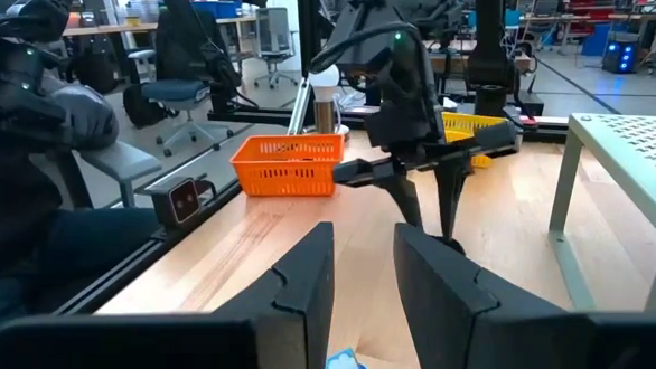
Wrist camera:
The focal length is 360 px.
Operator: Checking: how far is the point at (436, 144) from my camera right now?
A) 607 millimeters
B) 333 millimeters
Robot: B
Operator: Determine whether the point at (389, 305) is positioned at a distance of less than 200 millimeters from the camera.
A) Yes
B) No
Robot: B
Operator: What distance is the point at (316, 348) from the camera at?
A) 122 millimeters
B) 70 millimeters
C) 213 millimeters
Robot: B
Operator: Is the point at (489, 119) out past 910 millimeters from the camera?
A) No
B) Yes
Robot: A
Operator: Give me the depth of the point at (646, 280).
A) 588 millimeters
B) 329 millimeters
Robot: B
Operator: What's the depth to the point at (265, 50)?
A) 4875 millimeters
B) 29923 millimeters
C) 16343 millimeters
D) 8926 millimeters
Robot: A
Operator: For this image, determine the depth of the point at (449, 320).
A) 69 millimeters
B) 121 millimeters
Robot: A
